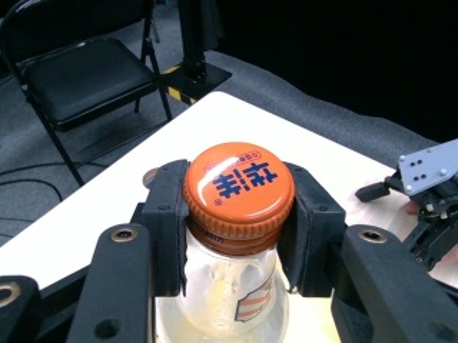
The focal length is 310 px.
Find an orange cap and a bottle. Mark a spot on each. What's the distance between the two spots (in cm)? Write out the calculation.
Orange cap: at (239, 187), depth ≈ 8.4 cm
Bottle: at (231, 309), depth ≈ 9.7 cm
Offset across the image ≈ 3.9 cm
Depth offset = 9.7 − 8.4 = 1.3 cm
Straight-line distance = √(offset across the image² + depth offset²) = √(3.9² + 1.3²) = 4.1 cm
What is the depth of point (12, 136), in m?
1.59
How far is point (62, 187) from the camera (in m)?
1.35
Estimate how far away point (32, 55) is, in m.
0.84
